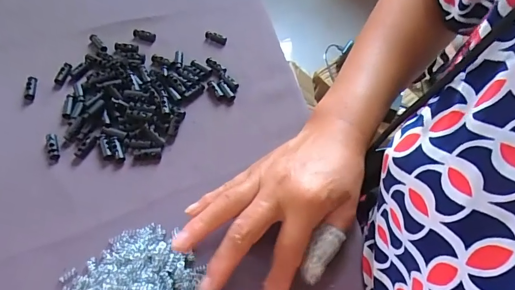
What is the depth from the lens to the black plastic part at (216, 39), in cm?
43.8
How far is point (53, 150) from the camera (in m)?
0.342
